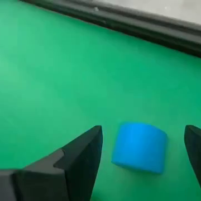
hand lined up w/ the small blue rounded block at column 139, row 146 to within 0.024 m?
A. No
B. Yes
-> B. Yes
